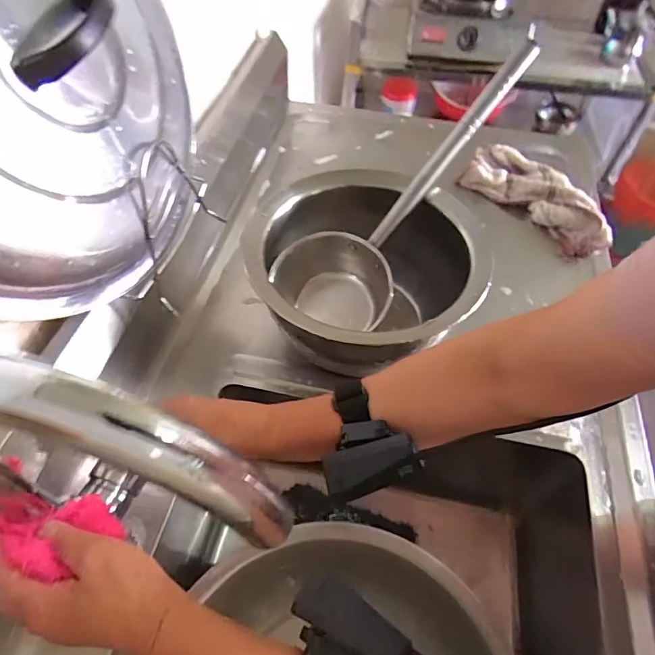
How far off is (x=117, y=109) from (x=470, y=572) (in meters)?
0.664

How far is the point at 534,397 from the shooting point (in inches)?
13.41

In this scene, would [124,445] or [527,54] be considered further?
[527,54]

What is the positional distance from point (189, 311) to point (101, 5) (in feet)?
1.477

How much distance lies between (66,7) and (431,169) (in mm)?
364

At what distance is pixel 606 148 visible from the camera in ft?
4.321

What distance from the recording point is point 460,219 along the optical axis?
54.2 cm

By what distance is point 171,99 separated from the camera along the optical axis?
456 millimetres

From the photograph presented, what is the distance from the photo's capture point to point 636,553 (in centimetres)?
59.8

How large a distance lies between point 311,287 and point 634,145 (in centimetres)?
110.5

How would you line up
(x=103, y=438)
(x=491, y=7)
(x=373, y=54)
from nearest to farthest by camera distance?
(x=103, y=438) → (x=491, y=7) → (x=373, y=54)

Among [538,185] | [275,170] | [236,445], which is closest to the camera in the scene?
[236,445]

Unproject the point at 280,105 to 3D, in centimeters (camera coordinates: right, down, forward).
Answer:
(-9.4, -44.7, 97.3)

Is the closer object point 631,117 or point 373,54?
point 631,117

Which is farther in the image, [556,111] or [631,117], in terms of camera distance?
[556,111]

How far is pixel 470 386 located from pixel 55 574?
30.2 cm

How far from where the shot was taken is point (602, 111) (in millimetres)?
1323

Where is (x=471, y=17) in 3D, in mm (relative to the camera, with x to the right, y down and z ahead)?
(349, -750, 1171)

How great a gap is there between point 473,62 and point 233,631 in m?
1.316

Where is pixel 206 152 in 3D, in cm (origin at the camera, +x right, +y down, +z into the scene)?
(-15.6, -22.5, 62.1)

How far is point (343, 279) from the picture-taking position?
0.620 meters

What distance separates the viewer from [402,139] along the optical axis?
2.880 feet

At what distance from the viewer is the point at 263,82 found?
0.883m
